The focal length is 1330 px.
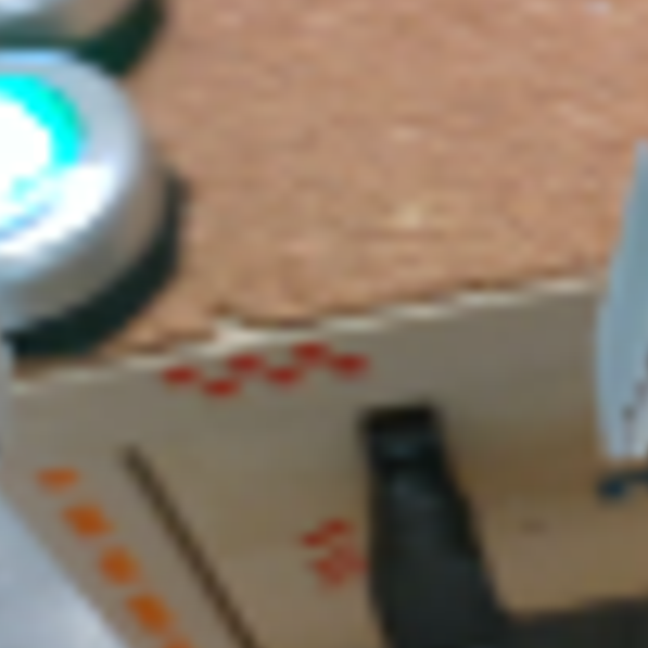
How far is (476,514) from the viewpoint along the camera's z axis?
0.396 metres

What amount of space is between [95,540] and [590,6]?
0.653 ft

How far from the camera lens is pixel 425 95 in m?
0.335

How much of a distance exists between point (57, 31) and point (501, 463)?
0.541ft

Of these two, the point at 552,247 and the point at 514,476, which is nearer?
the point at 552,247

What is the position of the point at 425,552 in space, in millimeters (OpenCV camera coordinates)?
(26, 58, 336)

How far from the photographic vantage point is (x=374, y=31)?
0.350 m

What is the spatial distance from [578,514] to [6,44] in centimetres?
21.1

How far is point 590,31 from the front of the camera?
0.338 m

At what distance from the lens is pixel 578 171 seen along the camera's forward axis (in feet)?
1.031

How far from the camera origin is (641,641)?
31.5cm

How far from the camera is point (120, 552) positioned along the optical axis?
0.390 metres

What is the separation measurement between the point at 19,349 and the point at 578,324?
13.0 cm

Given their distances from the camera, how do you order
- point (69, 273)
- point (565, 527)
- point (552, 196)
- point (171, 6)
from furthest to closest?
1. point (565, 527)
2. point (171, 6)
3. point (552, 196)
4. point (69, 273)

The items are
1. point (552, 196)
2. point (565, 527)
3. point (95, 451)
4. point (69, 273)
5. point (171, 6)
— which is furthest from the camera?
point (565, 527)

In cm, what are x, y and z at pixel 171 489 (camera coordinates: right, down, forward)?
(-4.2, 4.6, 36.9)

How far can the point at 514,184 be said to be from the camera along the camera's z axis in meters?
0.315

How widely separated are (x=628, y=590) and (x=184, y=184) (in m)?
0.220

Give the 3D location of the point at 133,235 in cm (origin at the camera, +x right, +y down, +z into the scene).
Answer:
(-4.2, -2.0, 29.8)

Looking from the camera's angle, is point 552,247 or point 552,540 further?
point 552,540

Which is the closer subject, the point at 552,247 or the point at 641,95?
the point at 552,247

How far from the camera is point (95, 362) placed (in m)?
0.309

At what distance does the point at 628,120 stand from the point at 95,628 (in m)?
0.517
